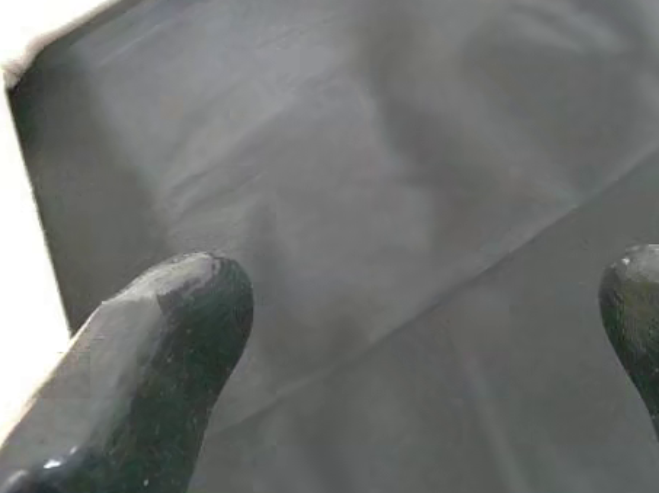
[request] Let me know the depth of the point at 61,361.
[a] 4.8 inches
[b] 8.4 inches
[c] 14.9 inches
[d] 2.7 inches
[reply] [d]
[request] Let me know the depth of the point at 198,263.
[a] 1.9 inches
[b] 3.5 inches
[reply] [b]
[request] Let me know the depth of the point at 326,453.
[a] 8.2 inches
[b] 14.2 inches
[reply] [a]
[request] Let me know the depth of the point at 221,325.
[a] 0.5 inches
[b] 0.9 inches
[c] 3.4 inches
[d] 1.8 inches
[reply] [c]
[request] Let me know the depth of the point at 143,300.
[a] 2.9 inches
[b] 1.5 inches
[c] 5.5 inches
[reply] [a]
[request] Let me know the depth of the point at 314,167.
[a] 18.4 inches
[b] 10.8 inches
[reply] [b]
